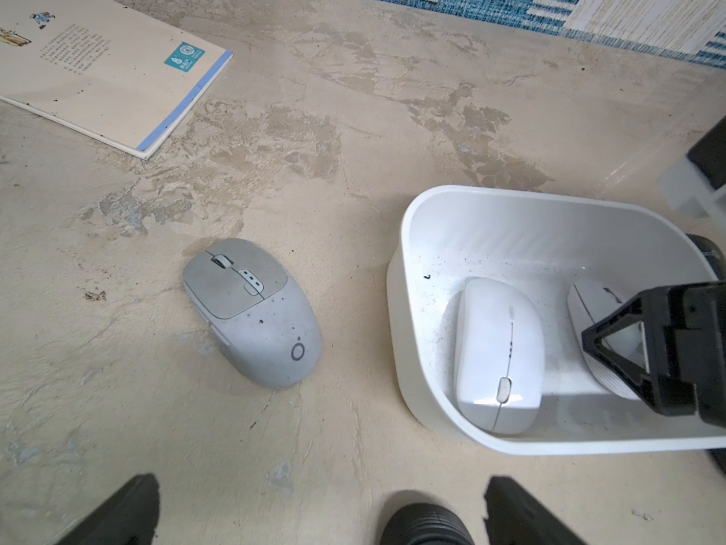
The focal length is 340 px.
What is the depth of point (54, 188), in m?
0.255
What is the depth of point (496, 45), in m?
0.454
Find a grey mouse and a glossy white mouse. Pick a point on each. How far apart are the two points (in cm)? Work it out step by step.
Grey mouse: at (247, 297), depth ≈ 20.8 cm
Glossy white mouse: at (500, 348), depth ≈ 22.9 cm
Gap in the image plane ≈ 16.7 cm
Depth gap = 22.9 - 20.8 = 2.1 cm
Straight-line distance = sqrt(gap in the image plane^2 + depth gap^2) = sqrt(16.7^2 + 2.1^2) = 16.8 cm
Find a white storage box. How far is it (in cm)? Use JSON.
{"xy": [530, 239], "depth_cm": 28.1}
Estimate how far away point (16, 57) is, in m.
0.290
